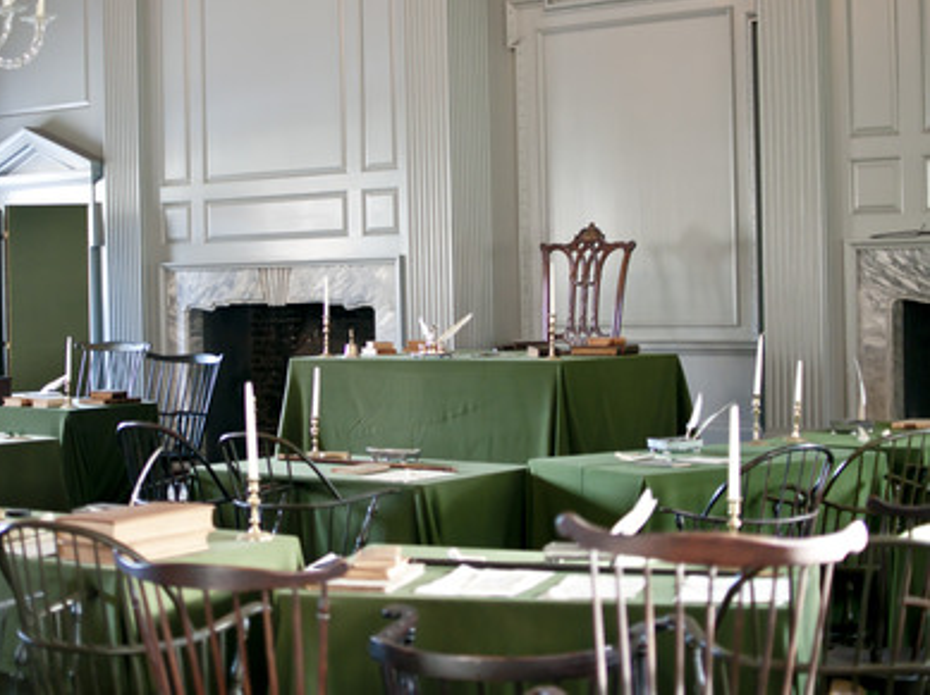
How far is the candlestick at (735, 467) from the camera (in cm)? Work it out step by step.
Opposite edges: (734, 404), (733, 532)
Real span ≈ 26.9 cm
Span in the image = sqrt((734 - 733)^2 + (532 - 404)^2) = 128 px
Focal length ≈ 1440 px
Distance = focal length * real span / span in the image = 1440 * 26.9 / 128 = 302.6 cm
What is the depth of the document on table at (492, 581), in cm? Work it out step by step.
Opposite edges: (426, 583), (544, 582)
Real span ≈ 25.5 cm
Span in the image = sqrt((544 - 426)^2 + (583 - 582)^2) = 118 px
Distance = focal length * real span / span in the image = 1440 * 25.5 / 118 = 311.2 cm
